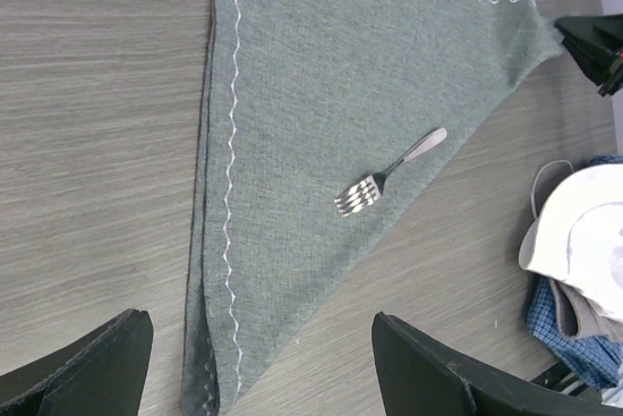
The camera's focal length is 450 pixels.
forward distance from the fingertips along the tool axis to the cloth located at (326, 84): 30.1cm
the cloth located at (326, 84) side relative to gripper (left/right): Right
